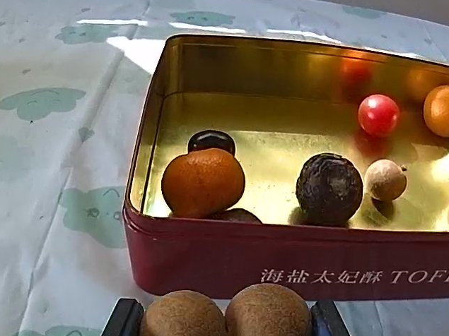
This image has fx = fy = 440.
Which of the red toffee tin and the longan is at the front, depth-wise?
Answer:
The red toffee tin
I'm curious how wide the longan is.
Answer:
~2.6 centimetres
The dark passion fruit or the red tomato: which one is nearer the camera?
Answer:
The dark passion fruit
